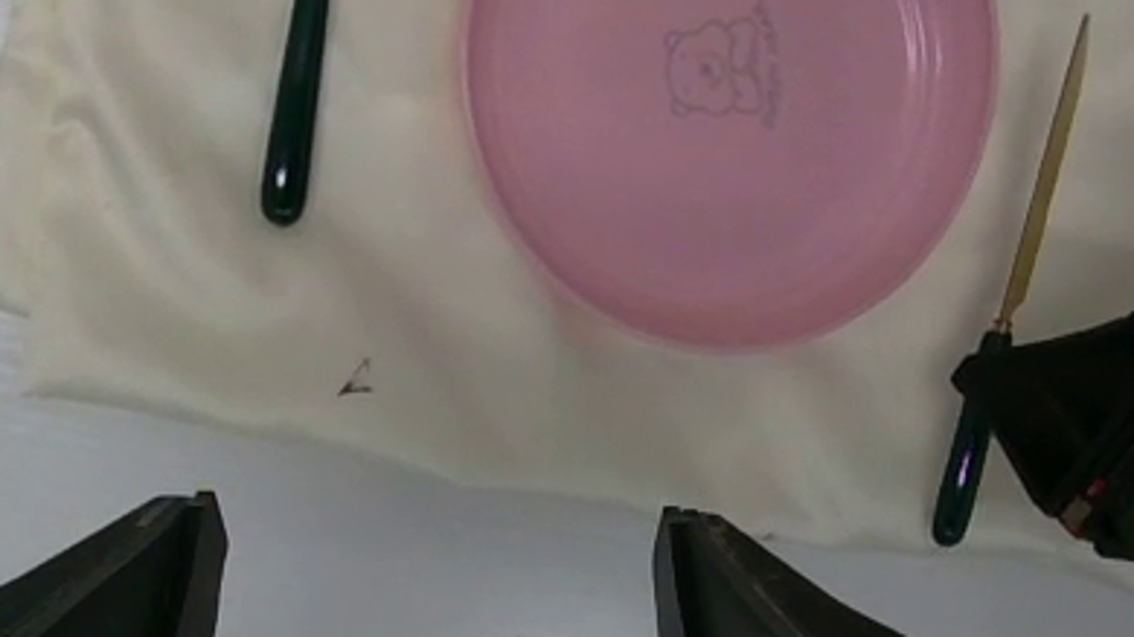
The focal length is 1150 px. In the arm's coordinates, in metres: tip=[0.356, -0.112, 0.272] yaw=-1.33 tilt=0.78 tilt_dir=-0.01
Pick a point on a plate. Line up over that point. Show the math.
Plate: at (731, 27)
Spot straight below the gripper: (287, 354)
Error right in the image ≈ 0.158 m
Error up in the image ≈ 0.116 m
Image right, in the arm's axes = (cos(yaw), sin(yaw)) = (cos(-1.33), sin(-1.33)) = (0.238, -0.971)
Image up, in the arm's axes = (-sin(yaw), cos(yaw)) = (0.971, 0.238)
Move = error right * image right + error up * image up = 0.158 * (0.238, -0.971) + 0.116 * (0.971, 0.238) = (0.150, -0.126) m
Target = tip + move = (0.356, -0.112) + (0.150, -0.126) = (0.506, -0.238) m
Distance to move = sqrt(0.150^2 + (-0.126)^2) = 0.196 m
Lined up already (within 0.02 m)? 0.196 >= 0.02, so no
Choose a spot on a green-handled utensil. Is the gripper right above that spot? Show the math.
Green-handled utensil: at (963, 466)
Spot straight below the gripper: (287, 354)
Error right in the image ≈ 0.257 m
Error up in the image ≈ -0.045 m
Image right, in the arm's axes = (cos(yaw), sin(yaw)) = (cos(-1.33), sin(-1.33)) = (0.238, -0.971)
Image up, in the arm's axes = (-sin(yaw), cos(yaw)) = (0.971, 0.238)
Move = error right * image right + error up * image up = 0.257 * (0.238, -0.971) + (-0.045) * (0.971, 0.238) = (0.017, -0.260) m
Target = tip + move = (0.356, -0.112) + (0.017, -0.260) = (0.373, -0.372) m
Distance to move = sqrt(0.017^2 + (-0.260)^2) = 0.261 m
Lined up (within 0.02 m)? 0.261 >= 0.02, so no
